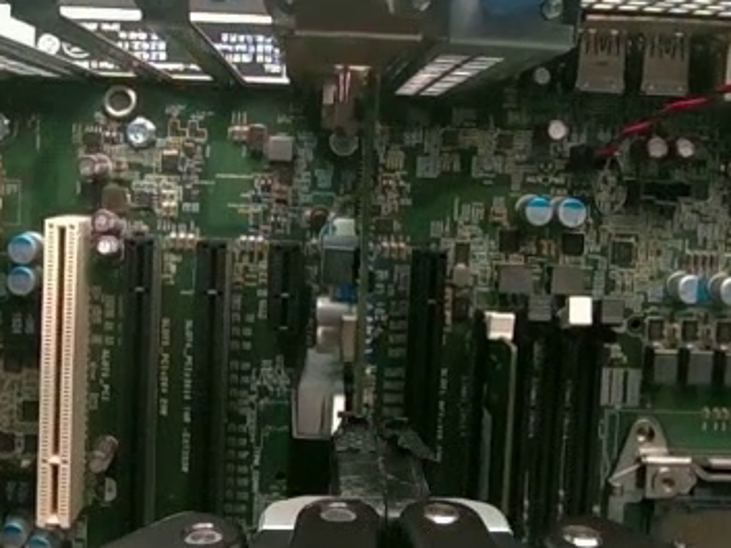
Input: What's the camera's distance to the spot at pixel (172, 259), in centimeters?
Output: It's about 23.5 centimeters away.
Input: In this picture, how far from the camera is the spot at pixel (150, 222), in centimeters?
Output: Somewhere near 23.3 centimeters.
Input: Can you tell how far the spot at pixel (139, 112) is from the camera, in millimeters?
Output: 229 millimeters from the camera.
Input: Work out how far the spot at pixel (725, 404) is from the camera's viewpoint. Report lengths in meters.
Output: It's about 0.250 meters away.
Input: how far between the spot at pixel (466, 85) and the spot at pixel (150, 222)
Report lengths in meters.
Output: approx 0.099 meters
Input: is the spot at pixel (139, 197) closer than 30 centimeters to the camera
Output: yes
